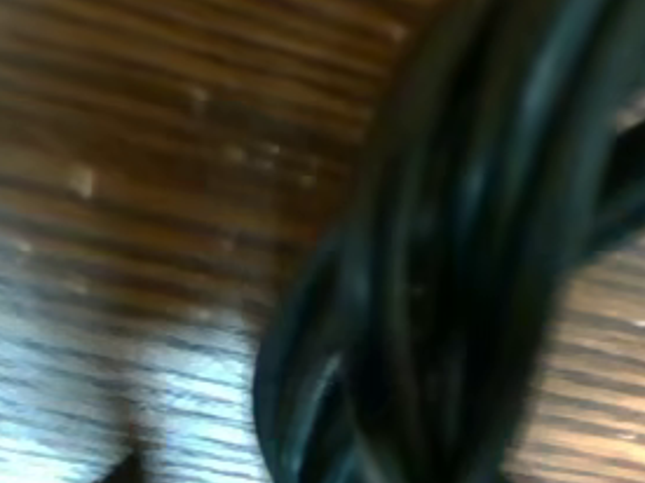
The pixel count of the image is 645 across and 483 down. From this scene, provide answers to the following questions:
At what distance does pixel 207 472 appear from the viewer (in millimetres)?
95

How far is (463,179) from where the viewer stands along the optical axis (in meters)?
0.068

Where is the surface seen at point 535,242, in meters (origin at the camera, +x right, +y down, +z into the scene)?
(0.019, 0.000, 0.068)

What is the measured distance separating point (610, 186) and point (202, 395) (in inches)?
1.99

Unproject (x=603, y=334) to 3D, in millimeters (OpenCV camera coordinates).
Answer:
(34, 11, 91)

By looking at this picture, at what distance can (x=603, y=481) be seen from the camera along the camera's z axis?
0.103 metres

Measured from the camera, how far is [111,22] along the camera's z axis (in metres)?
0.069

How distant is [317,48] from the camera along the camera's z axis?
0.072m

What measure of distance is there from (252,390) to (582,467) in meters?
0.046

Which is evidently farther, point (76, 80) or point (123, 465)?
point (123, 465)

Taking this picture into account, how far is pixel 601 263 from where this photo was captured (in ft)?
0.283

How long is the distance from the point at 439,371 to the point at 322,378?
13 mm

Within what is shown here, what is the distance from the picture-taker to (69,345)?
8.5 centimetres

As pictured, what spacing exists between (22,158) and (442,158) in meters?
0.040

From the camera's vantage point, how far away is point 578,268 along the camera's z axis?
0.276ft

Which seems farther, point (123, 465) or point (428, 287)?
point (123, 465)

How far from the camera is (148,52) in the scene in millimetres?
70

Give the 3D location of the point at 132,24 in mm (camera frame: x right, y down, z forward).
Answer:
(-17, -20, 69)

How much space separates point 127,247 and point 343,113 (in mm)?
26

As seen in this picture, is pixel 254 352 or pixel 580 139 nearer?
pixel 580 139
